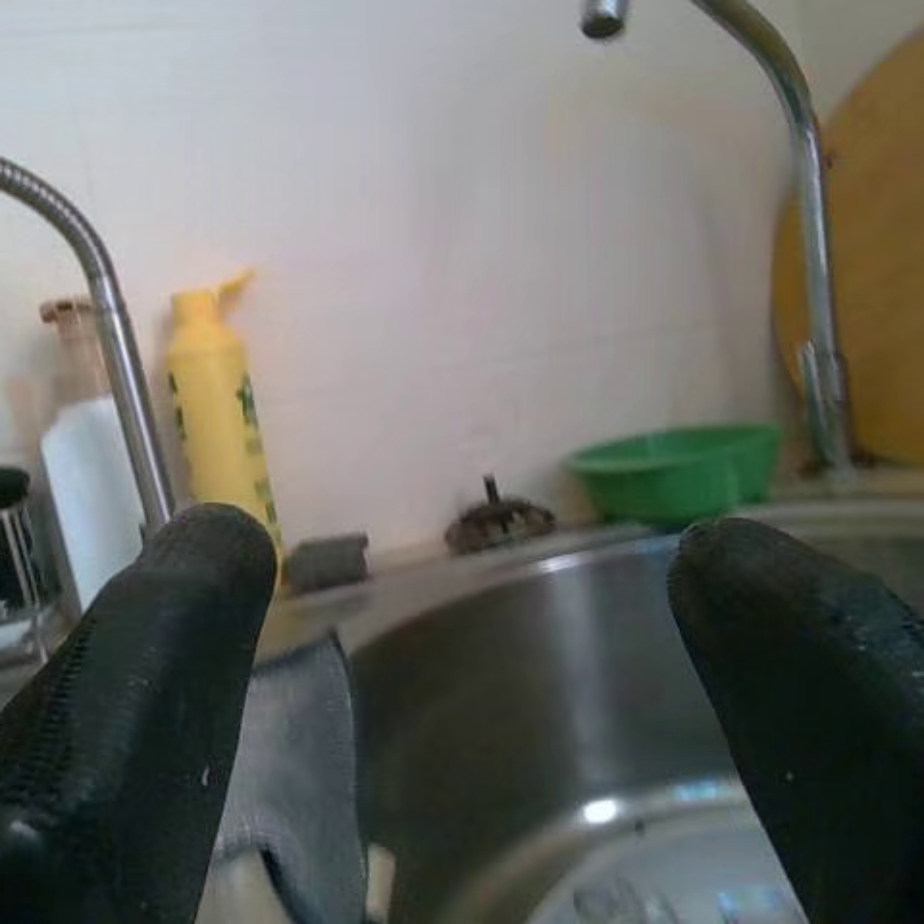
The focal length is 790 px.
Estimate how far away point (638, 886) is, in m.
0.377
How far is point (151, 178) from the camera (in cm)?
50.3
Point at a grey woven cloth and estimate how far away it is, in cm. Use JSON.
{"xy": [293, 769], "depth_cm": 31.2}
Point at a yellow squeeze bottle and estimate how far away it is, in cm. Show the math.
Pixel: (220, 397)
Edges: (176, 420), (255, 411)
Apparent size = √((255 - 176)² + (420 - 411)²) = 80 px
True size ≈ 4.8 cm
Depth = focal length × true size / apparent size = 790 × 4.8 / 80 = 47.4 cm
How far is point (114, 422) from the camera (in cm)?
44.4
